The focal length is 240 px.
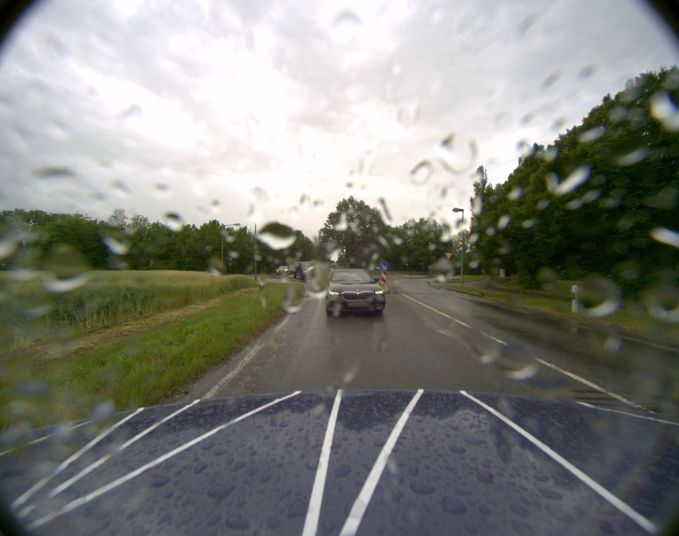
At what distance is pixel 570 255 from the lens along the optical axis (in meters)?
13.9

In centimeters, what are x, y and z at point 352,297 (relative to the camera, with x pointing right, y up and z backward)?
(36, -82, -731)

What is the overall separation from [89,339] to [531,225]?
18899mm

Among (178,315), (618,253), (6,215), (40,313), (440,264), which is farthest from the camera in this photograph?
(6,215)

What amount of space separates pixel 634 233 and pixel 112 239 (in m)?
76.7

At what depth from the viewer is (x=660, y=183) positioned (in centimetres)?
1115

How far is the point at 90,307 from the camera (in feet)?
21.9

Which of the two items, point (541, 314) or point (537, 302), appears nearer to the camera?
point (541, 314)

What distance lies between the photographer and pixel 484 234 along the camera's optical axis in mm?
19046

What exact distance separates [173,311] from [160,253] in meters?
54.6

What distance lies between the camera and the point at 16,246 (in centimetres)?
6692

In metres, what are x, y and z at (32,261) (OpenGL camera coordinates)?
(-72.32, 2.12, -55.84)

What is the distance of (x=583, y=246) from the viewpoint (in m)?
14.8

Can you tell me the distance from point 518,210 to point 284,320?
1528cm

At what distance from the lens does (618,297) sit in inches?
473

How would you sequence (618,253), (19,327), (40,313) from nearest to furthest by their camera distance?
(19,327) → (40,313) → (618,253)

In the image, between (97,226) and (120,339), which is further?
(97,226)

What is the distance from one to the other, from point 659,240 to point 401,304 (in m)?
10.5

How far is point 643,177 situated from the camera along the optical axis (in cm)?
960

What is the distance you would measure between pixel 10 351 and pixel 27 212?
360ft

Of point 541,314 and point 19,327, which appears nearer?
point 19,327

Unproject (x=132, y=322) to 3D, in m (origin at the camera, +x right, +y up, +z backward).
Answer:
(-6.42, -1.60, -7.36)

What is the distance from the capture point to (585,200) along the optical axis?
10541mm
